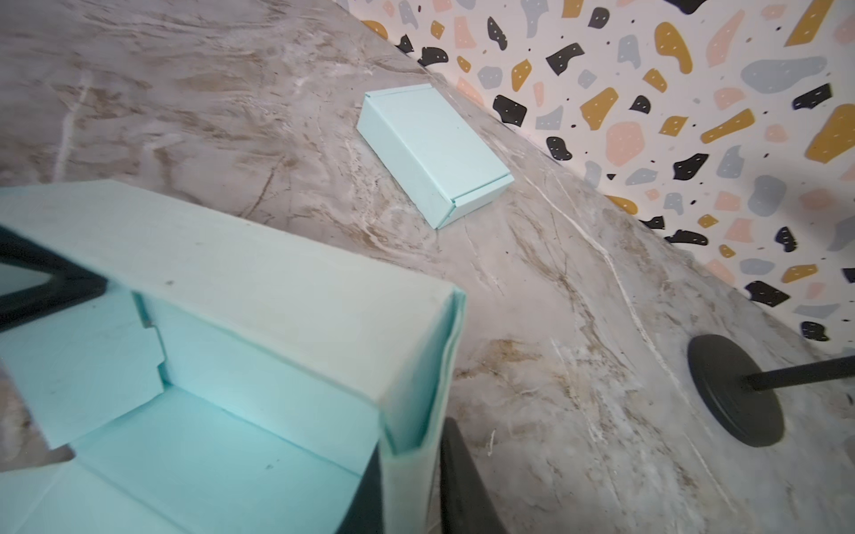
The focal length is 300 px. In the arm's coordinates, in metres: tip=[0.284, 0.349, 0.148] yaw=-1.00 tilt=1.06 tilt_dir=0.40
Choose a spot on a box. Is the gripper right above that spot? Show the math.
Box: at (449, 173)
Spot straight below the gripper: (360, 453)
Error right in the image ≈ 0.062 m
Error up in the image ≈ 0.226 m
Image right, in the arm's axes = (cos(yaw), sin(yaw)) = (cos(-1.00), sin(-1.00)) = (0.540, -0.841)
Image up, in the arm's axes = (-sin(yaw), cos(yaw)) = (0.841, 0.540)
Move = error right · image right + error up · image up = 0.062 · (0.540, -0.841) + 0.226 · (0.841, 0.540) = (0.224, 0.070) m
Goal = tip + move = (0.284, 0.349) + (0.224, 0.070) = (0.508, 0.419) m
Distance to move = √(0.224² + 0.070²) = 0.235 m
Lined up (within 0.02 m)? 0.235 ≥ 0.02, so no
